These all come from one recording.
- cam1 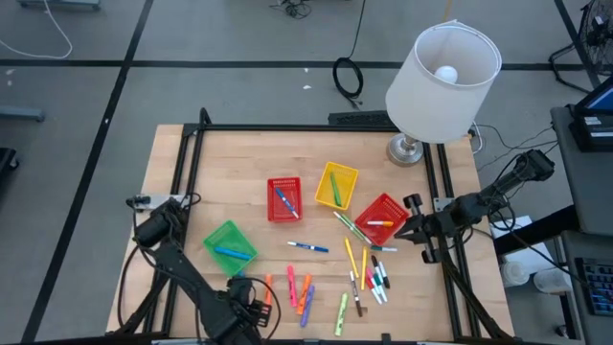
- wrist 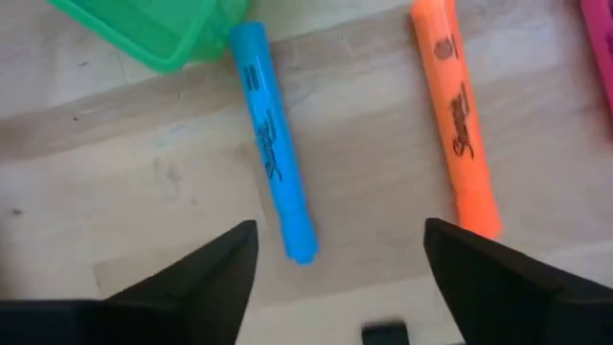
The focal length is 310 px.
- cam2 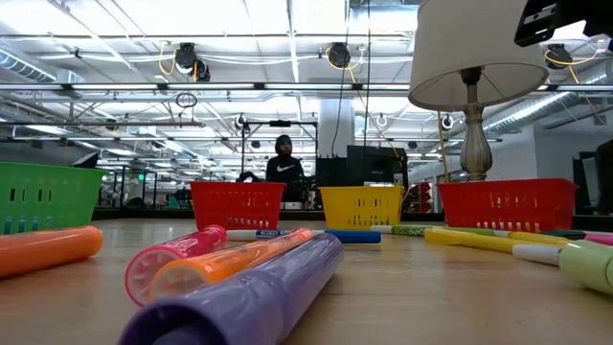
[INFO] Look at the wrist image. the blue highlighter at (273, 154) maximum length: 12.4cm
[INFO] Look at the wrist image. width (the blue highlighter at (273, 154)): 1.8cm
